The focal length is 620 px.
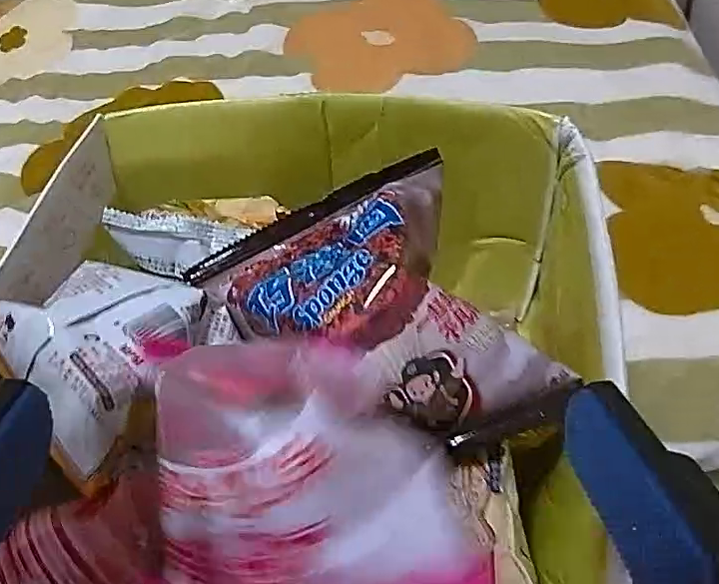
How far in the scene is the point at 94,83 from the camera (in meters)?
0.891

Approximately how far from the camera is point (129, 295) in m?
0.217

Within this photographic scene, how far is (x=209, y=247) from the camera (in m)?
0.266

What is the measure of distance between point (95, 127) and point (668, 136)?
64.7 cm

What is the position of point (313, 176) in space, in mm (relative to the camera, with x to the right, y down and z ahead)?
(-25, -62, 324)

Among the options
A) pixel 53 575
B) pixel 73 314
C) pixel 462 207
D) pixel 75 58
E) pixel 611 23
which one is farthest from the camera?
pixel 75 58

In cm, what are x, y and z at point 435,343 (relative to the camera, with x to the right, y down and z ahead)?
(2.5, 1.7, 20.0)

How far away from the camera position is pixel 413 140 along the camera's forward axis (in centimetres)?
30.4

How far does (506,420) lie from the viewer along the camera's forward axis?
20.4cm

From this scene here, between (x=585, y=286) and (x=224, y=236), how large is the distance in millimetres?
156

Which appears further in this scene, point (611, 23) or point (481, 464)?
point (611, 23)

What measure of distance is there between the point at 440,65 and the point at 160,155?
0.599m

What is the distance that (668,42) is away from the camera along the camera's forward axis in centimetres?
77.4

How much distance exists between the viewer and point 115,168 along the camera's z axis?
0.313 m

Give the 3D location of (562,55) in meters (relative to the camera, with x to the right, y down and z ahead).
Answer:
(0.296, -0.327, 0.792)

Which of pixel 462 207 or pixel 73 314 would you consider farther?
pixel 462 207

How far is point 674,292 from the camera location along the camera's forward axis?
0.487 m

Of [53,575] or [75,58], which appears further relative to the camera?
[75,58]

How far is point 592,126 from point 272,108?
0.531m

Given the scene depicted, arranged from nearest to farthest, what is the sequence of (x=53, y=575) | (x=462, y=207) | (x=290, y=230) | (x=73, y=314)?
(x=53, y=575)
(x=73, y=314)
(x=290, y=230)
(x=462, y=207)

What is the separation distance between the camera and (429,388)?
7.81 inches

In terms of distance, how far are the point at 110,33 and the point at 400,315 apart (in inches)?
40.18

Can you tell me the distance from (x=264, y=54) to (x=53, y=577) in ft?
2.743
